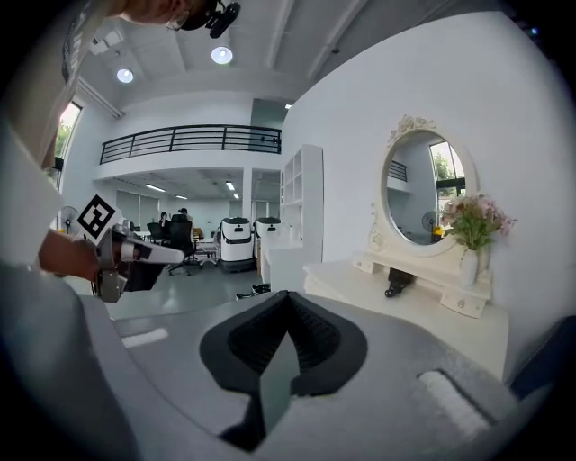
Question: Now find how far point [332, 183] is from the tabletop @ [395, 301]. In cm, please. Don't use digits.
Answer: One hundred twelve centimetres

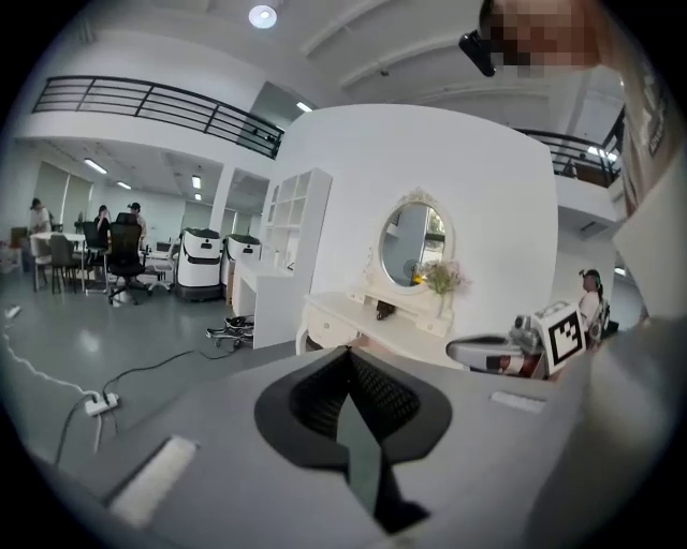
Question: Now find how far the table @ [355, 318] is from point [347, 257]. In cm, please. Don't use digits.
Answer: Sixty-eight centimetres

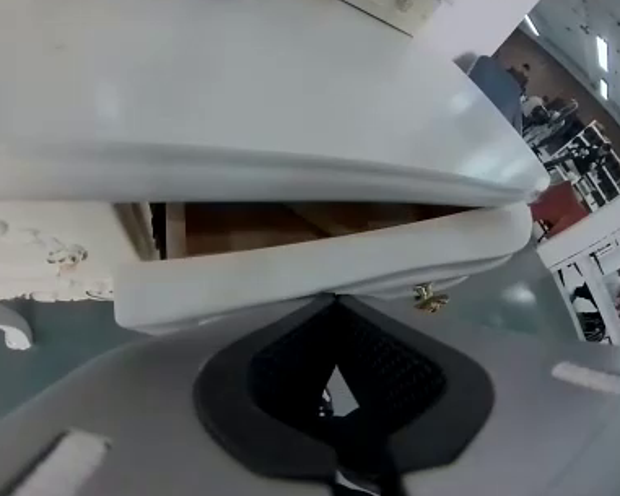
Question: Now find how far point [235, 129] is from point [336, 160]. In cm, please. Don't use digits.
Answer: Four centimetres

